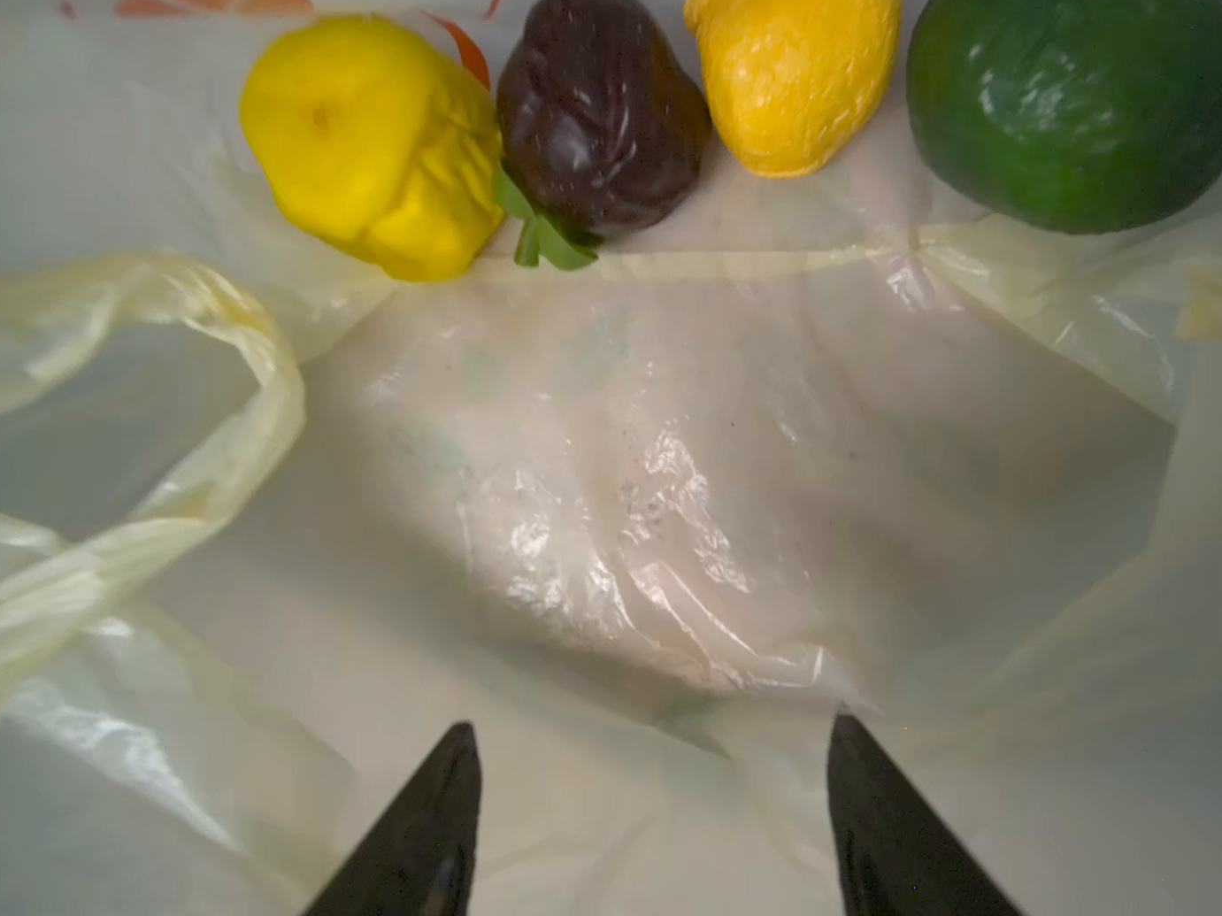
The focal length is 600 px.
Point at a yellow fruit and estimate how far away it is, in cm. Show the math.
Position in the image: (793, 18)
Edges: (704, 83), (898, 28)
Apparent size = √((898 - 704)² + (83 - 28)²) = 202 px
Physical size ≈ 5.0 cm
Depth = focal length × physical size / apparent size = 600 × 5.0 / 202 = 14.9 cm
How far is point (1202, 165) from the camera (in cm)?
13.5
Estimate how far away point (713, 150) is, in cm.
19.4
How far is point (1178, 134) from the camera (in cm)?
13.2
